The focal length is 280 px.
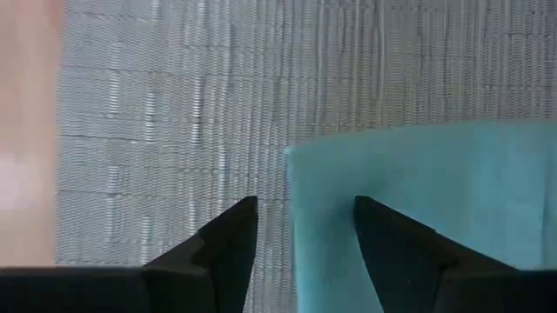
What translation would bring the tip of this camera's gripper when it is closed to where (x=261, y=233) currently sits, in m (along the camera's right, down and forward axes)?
(-0.019, 0.016, 0.022)

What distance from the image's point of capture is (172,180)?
13.3 centimetres

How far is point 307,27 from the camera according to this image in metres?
0.14

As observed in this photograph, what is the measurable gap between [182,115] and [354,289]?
11.3 centimetres

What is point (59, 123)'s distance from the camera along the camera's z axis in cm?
13.4

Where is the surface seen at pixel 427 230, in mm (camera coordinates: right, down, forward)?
(40, 19, 76)

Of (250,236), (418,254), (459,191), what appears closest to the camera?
(418,254)

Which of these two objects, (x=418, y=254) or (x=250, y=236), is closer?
(x=418, y=254)

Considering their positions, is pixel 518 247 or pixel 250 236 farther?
pixel 518 247

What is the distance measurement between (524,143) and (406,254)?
0.10 metres

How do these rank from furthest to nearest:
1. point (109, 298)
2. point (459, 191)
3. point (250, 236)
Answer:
point (459, 191) → point (250, 236) → point (109, 298)

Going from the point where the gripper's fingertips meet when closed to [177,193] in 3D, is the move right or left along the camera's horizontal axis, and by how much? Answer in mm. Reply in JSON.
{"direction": "left", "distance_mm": 59}

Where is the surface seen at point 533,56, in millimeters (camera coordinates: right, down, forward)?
(124, -51, 137)

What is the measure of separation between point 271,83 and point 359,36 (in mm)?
49

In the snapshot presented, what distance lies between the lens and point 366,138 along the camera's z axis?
128mm

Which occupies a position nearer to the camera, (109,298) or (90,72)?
(109,298)

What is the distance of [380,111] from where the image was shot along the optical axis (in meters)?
0.14

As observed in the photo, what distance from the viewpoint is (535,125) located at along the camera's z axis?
126 mm

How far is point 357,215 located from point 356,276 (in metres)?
0.04

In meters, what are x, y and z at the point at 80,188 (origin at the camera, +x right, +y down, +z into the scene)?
(-0.096, 0.014, 0.133)

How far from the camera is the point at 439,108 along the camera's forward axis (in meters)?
0.14

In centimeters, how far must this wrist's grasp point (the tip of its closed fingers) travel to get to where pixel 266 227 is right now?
3.1

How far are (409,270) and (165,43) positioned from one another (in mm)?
137

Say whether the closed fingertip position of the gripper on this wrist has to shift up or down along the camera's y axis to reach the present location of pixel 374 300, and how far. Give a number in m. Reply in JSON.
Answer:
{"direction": "down", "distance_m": 0.044}

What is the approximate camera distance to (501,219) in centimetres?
12.4

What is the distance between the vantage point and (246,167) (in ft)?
0.44

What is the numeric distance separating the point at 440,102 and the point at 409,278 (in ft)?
0.32
